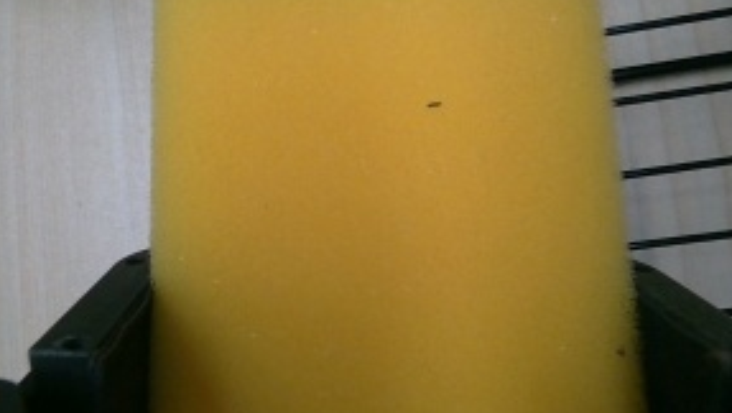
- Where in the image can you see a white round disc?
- white round disc not visible
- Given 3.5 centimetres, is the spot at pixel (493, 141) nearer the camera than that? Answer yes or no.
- no
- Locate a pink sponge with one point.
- not in frame
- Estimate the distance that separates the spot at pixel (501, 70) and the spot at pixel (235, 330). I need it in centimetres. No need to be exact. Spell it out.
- five centimetres
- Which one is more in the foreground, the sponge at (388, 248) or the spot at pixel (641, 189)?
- the sponge at (388, 248)
